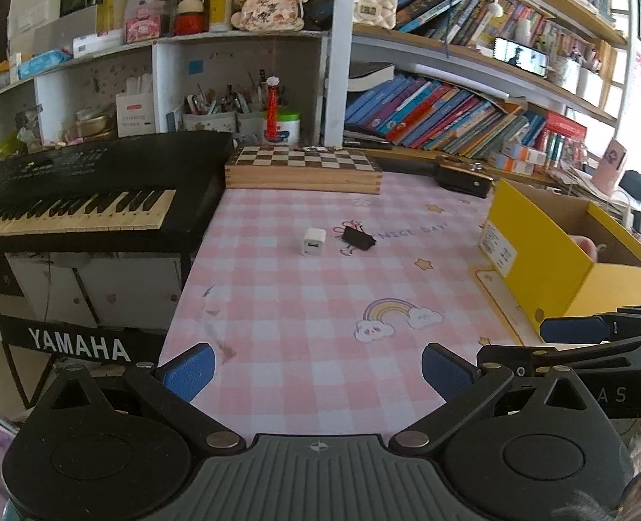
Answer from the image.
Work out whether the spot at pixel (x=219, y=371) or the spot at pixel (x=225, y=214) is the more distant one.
The spot at pixel (x=225, y=214).
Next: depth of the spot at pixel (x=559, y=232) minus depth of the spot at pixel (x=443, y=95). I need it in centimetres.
-40.7 centimeters.
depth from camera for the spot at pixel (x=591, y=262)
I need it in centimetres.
24.0 centimeters.
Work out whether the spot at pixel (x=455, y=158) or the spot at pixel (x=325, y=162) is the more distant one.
The spot at pixel (x=455, y=158).
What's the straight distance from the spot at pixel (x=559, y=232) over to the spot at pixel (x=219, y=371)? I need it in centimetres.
37.9 centimeters.
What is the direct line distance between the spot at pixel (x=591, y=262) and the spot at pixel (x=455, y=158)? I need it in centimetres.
49.1 centimeters.
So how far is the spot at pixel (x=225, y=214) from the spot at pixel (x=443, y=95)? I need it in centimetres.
61.3 centimeters.
